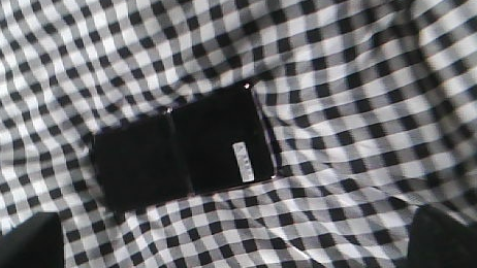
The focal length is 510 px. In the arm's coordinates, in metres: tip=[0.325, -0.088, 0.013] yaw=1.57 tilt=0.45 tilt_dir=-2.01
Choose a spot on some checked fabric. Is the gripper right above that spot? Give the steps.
Checked fabric: pixel (392, 18)
Going straight down, the gripper lands at: (375, 115)
Gap right in the picture ≈ 0.000 m
Gap up in the picture ≈ 0.057 m
Picture right, in the arm's axes = (cos(yaw), sin(yaw)) = (cos(1.57), sin(1.57)) = (0.001, 1.000)
Picture up, in the arm's axes = (-sin(yaw), cos(yaw)) = (-1.000, 0.001)
Move = gap right × picture right + gap up × picture up = 0.000 × (0.001, 1.000) + 0.057 × (-1.000, 0.001) = (-0.057, 0.000) m
Target = tip + move = (0.325, -0.088) + (-0.057, 0.000) = (0.268, -0.088) m
Distance to move = √((-0.057)² + 0.000²) = 0.057 m
Lined up (within 0.02 m)? 0.057 ≥ 0.02, so no
